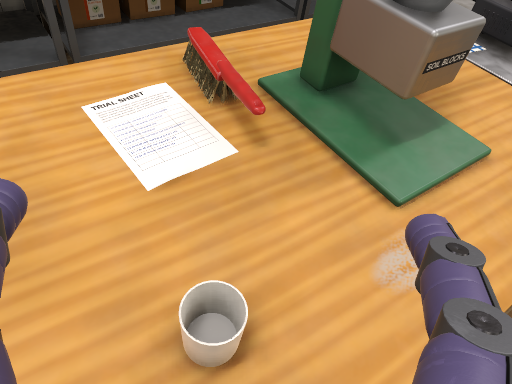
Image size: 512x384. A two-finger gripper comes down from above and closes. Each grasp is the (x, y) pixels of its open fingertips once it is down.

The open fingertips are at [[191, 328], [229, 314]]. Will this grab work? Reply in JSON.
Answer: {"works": false, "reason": "too_narrow"}

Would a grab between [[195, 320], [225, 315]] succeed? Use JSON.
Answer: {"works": false, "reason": "too_narrow"}

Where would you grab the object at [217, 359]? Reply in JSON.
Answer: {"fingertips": [[168, 333], [253, 339]]}

